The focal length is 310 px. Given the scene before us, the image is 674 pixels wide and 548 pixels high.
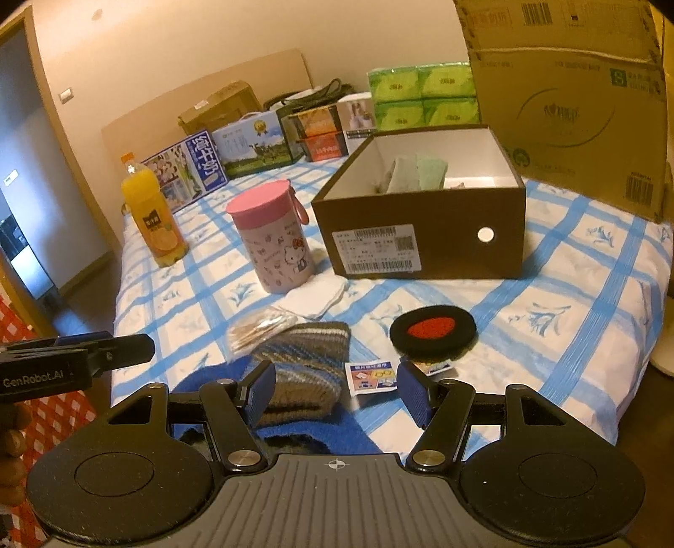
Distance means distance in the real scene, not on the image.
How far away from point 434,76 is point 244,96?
49.85 inches

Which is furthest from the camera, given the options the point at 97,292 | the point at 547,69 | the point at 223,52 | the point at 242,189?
the point at 97,292

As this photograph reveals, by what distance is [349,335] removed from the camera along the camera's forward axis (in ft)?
1.123

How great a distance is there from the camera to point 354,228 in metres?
0.368

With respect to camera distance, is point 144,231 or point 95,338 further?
point 144,231

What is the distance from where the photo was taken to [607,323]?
0.242 m

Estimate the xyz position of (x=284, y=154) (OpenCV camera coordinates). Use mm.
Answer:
(-175, -459, 979)

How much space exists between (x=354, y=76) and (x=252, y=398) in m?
1.828

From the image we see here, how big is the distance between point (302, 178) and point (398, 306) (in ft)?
1.962

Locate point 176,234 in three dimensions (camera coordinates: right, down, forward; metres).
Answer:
(-0.364, -0.129, 0.643)

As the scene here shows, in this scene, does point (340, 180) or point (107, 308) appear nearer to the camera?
point (340, 180)

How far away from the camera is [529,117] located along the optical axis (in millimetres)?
443

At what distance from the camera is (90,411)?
63.9 centimetres

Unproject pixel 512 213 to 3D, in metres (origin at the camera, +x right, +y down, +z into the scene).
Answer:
(0.185, -0.083, 0.289)

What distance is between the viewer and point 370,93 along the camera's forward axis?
2.380 feet

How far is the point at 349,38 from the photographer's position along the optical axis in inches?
50.56

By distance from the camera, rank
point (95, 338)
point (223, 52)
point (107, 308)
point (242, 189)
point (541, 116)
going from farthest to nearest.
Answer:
1. point (107, 308)
2. point (223, 52)
3. point (242, 189)
4. point (541, 116)
5. point (95, 338)

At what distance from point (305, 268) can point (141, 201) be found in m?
0.421

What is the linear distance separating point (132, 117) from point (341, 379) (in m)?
1.848

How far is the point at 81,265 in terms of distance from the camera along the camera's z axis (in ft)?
7.286

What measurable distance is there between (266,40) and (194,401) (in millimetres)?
2200

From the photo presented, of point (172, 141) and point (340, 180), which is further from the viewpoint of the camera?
point (172, 141)

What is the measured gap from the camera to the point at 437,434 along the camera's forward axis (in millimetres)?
66
